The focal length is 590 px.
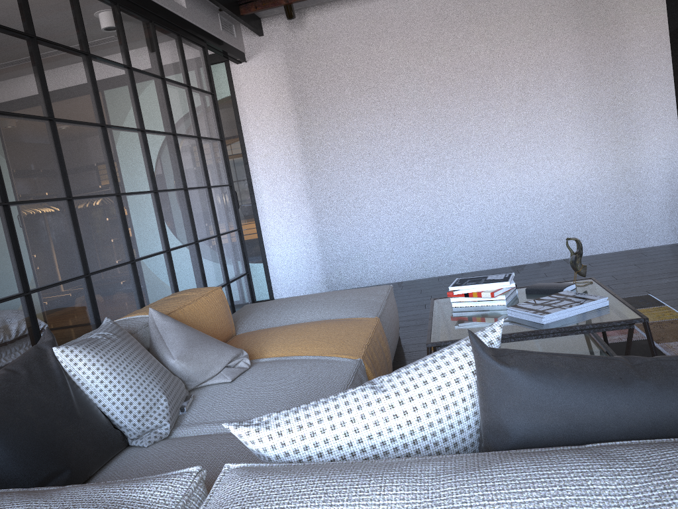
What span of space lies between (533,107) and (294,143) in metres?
2.27

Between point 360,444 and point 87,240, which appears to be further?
point 87,240

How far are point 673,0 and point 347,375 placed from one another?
6.68 m

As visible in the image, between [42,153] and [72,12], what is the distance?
2.91 feet

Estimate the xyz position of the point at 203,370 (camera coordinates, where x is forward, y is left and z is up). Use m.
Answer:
(2.02, 0.47, -0.39)

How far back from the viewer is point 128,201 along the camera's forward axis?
3307mm

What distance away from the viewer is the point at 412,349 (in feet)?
11.5

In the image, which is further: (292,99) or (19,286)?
(292,99)

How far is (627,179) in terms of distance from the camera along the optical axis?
530 centimetres

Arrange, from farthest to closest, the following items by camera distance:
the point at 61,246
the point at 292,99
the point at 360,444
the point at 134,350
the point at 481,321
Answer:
the point at 292,99 → the point at 61,246 → the point at 481,321 → the point at 134,350 → the point at 360,444

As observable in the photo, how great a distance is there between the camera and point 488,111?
5421mm

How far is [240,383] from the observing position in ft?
6.59

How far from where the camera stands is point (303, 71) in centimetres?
566

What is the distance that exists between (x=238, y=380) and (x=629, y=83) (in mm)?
4712

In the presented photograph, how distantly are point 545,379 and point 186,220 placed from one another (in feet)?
11.4

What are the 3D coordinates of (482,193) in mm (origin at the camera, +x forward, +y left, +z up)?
(5539, -1352, 607)

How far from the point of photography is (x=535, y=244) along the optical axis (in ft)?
18.1

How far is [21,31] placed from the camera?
2620mm

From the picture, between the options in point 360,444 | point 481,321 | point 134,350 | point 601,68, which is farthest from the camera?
point 601,68

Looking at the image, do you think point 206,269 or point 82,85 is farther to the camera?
point 206,269

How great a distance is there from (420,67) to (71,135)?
11.5 feet

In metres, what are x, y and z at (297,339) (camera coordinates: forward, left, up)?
(2.52, 0.18, -0.35)

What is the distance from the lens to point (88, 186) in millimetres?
2961
